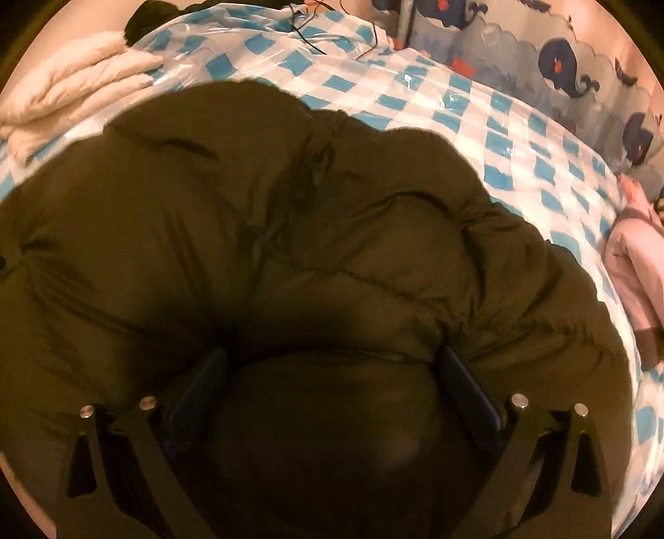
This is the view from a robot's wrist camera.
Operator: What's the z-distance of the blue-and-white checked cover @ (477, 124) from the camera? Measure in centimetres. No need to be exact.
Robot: 38 cm
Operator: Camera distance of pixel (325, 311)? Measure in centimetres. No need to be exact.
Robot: 11 cm
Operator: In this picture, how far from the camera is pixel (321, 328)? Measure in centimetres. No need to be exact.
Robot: 11 cm
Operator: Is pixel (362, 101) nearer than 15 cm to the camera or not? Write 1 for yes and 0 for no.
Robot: 0
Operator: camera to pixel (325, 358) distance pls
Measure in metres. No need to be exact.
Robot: 0.11 m
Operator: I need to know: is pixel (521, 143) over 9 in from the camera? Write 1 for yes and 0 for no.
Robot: 1
